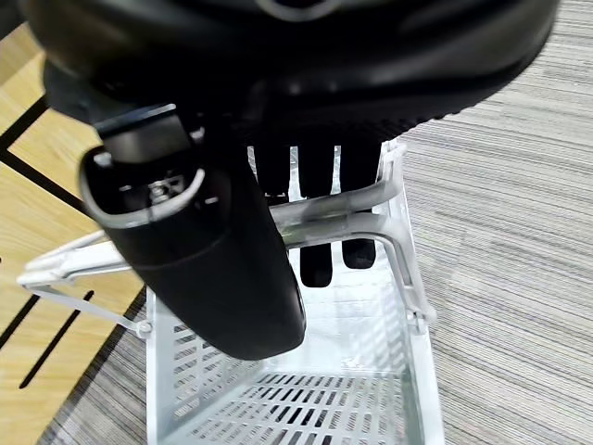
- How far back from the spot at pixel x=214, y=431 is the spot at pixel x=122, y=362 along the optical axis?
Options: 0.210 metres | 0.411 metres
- 0.411 metres
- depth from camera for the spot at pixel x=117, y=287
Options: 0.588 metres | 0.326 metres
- 0.588 metres
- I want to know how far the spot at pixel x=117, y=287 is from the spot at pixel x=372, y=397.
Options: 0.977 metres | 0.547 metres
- 0.547 metres
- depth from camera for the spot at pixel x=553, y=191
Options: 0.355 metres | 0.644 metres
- 0.644 metres
